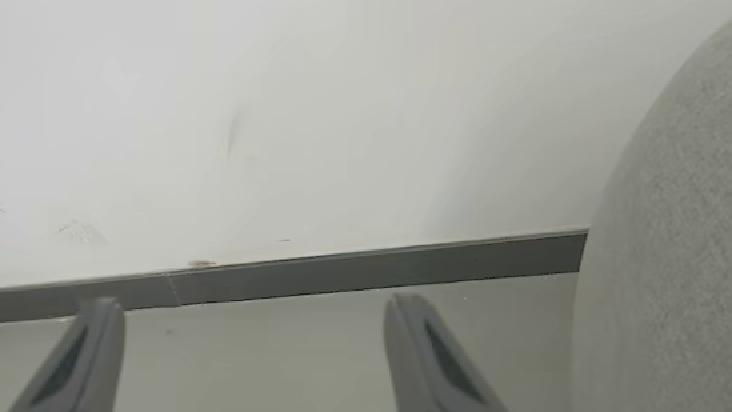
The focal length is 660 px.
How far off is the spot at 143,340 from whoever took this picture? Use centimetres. 61.7 centimetres from the camera.
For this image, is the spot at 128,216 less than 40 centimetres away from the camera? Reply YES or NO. NO
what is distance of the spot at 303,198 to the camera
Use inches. It's roughly 22.8 inches from the lens.
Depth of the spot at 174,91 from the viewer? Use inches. It's roughly 20.2 inches from the lens.
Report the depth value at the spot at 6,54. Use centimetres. Approximately 48.4 centimetres.
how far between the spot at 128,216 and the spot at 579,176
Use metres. ~0.379 metres
